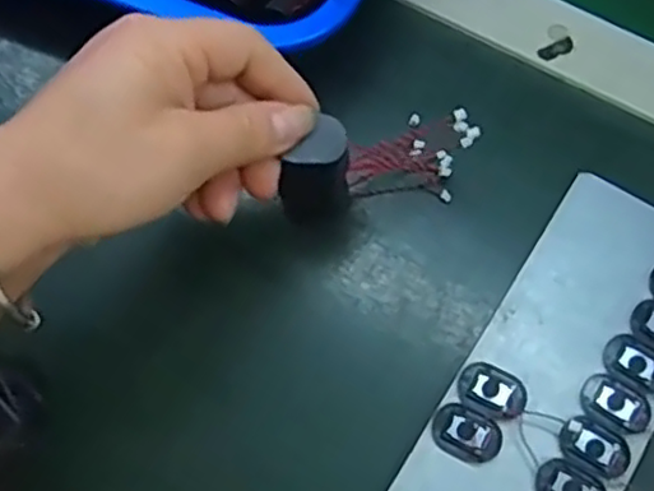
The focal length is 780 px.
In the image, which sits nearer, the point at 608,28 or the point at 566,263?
the point at 566,263

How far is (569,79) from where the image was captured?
1.220 feet

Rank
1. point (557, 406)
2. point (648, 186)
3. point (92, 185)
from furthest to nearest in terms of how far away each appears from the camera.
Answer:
point (648, 186) > point (557, 406) > point (92, 185)

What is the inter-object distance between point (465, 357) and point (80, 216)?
0.166 metres

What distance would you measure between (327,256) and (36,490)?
0.496 ft

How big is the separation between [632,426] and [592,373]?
0.087 feet

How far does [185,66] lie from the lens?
268 millimetres

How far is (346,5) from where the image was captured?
0.340 meters

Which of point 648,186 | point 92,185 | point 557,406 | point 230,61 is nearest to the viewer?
point 92,185

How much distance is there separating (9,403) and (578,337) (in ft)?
0.717

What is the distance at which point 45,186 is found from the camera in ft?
0.811

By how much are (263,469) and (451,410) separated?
0.082 metres

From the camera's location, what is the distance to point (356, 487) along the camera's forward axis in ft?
1.046

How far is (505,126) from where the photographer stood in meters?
0.372

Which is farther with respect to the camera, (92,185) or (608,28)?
(608,28)

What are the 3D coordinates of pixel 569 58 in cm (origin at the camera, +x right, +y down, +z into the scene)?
(11.9, -9.2, 37.6)

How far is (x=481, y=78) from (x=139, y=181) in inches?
7.56

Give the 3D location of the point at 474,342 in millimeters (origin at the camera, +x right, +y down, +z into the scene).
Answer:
(63, 41, 333)

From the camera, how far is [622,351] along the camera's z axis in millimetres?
322

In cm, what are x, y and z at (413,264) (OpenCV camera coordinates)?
(3.9, 0.9, 35.0)

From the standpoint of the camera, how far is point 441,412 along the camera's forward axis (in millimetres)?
321

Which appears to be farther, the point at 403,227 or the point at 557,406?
the point at 403,227

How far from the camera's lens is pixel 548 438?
31.3cm
